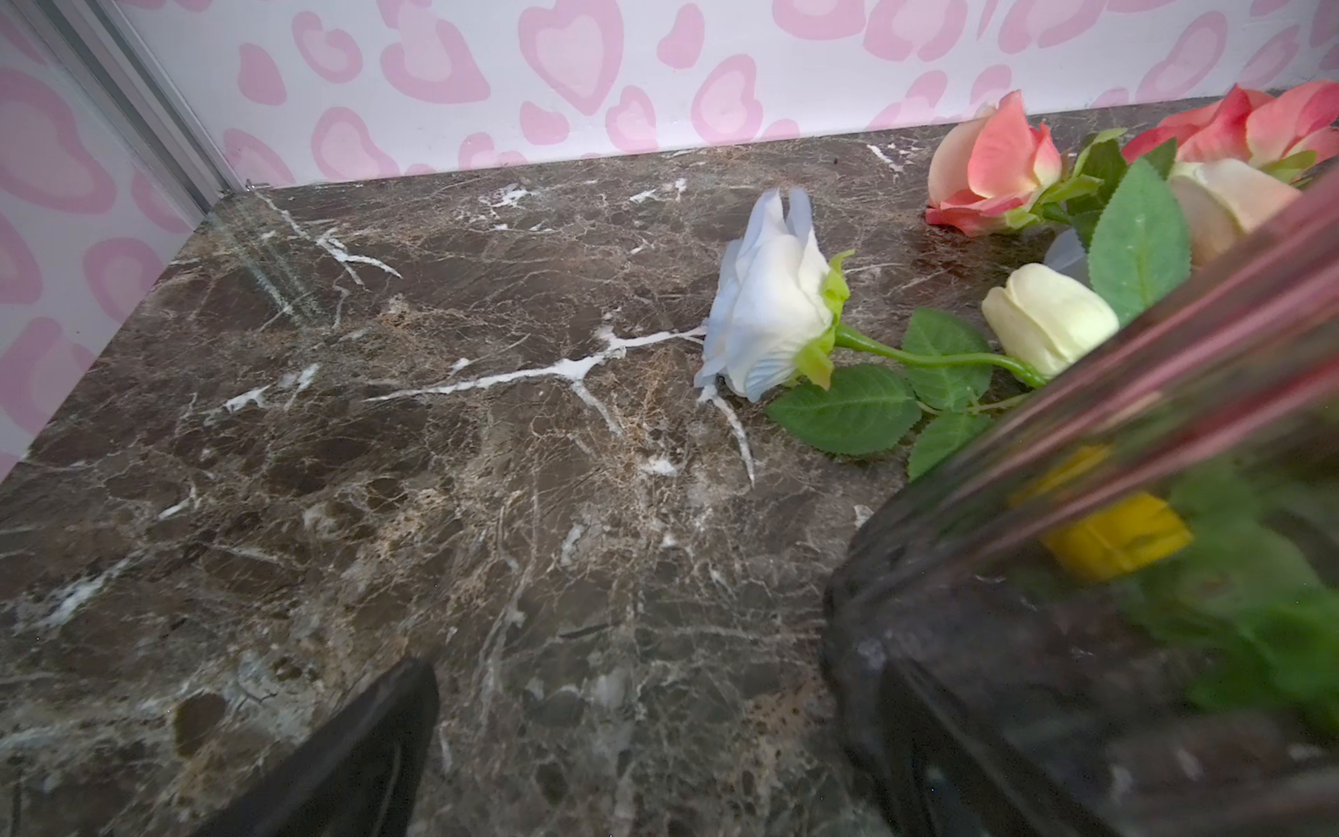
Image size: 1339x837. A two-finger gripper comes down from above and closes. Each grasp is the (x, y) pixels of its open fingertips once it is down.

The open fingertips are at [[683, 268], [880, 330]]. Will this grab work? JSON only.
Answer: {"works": true}

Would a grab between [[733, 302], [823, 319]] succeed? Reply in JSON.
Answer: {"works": false, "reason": "too_narrow"}

